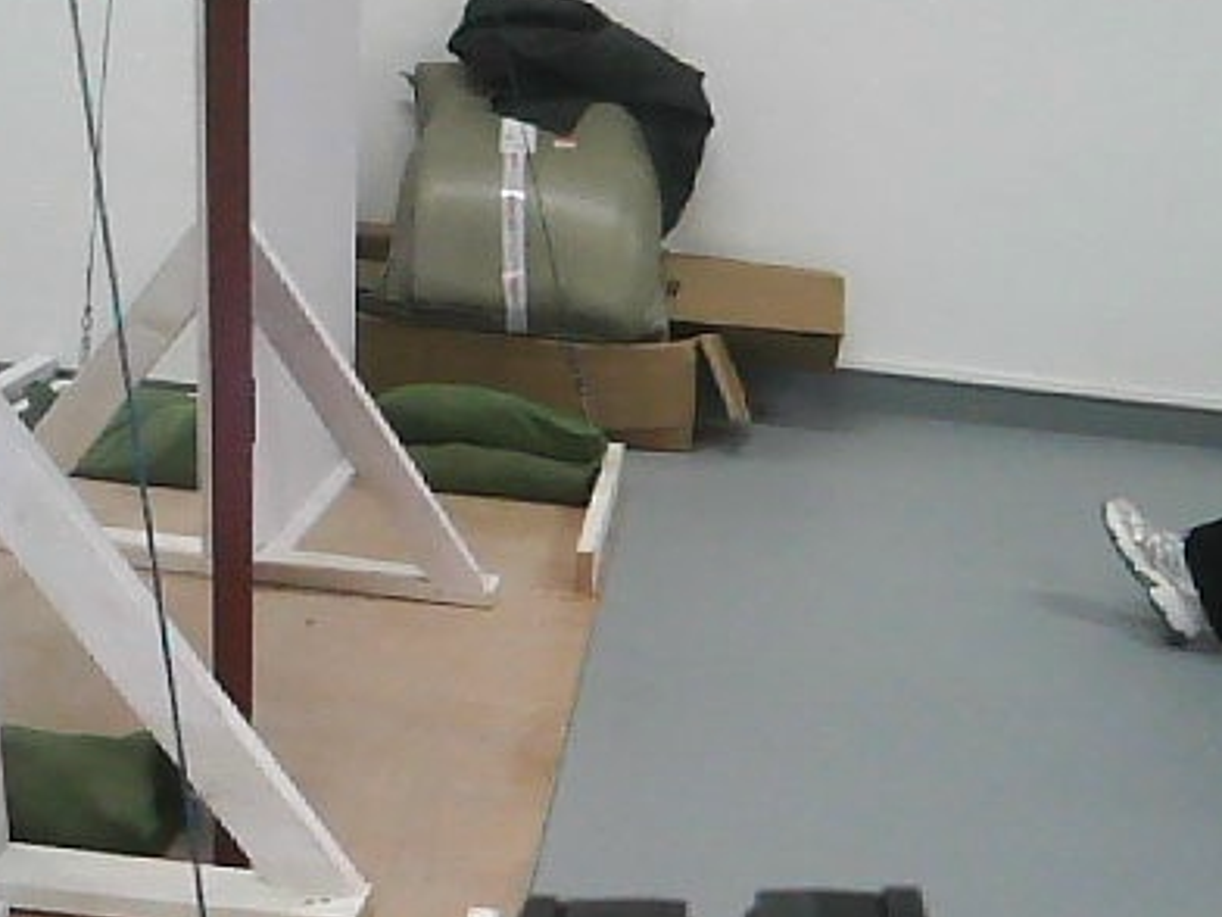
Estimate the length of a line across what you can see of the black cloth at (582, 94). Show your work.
Physical size ≈ 26.7 cm
Edge pixels: (555, 134), (627, 32)
Size in pixels = √((627 − 555)² + (134 − 32)²) = 125 px
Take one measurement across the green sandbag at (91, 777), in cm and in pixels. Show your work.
Physical size ≈ 13.0 cm
Edge pixels: (90, 848), (93, 736)
Size in pixels = √((93 − 90)² + (848 − 736)²) = 112 px
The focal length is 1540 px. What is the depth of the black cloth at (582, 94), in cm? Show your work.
Distance from the camera = focal length × physical size / size in pixels = 1540 × 26.7 / 125 = 328.9 cm
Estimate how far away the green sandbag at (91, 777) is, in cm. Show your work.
Distance from the camera = focal length × physical size / size in pixels = 1540 × 13.0 / 112 = 178.8 cm
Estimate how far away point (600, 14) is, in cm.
338.8
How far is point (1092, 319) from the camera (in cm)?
386.7
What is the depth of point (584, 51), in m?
3.348
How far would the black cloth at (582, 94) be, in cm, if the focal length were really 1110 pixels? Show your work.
Distance from the camera = focal length × physical size / size in pixels = 1110 × 26.7 / 125 = 237.1 cm
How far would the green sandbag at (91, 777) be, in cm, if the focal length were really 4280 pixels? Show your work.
Distance from the camera = focal length × physical size / size in pixels = 4280 × 13.0 / 112 = 496.8 cm
